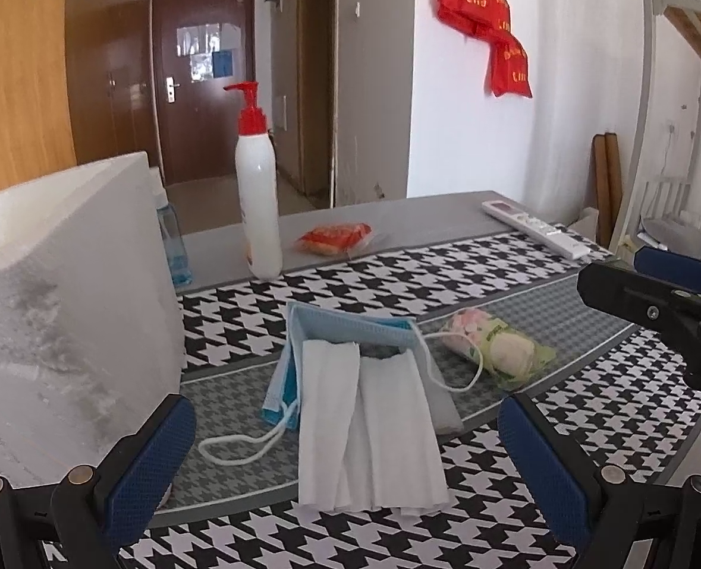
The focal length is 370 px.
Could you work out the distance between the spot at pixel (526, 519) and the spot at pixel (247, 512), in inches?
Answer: 6.2 inches
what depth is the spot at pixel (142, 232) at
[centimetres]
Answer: 20.1 centimetres
